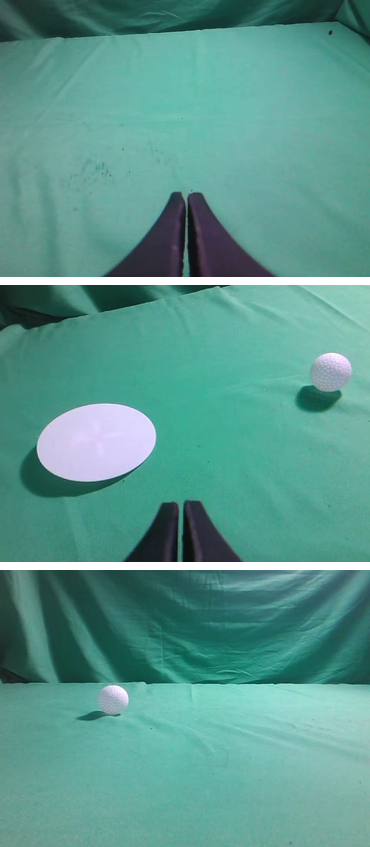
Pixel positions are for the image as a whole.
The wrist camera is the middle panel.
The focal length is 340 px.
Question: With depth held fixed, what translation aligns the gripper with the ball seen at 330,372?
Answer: right 6.1 inches; up 0.4 inches

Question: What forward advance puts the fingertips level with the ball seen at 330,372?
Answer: roughly 9.8 inches

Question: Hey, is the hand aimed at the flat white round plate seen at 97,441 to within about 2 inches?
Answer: no

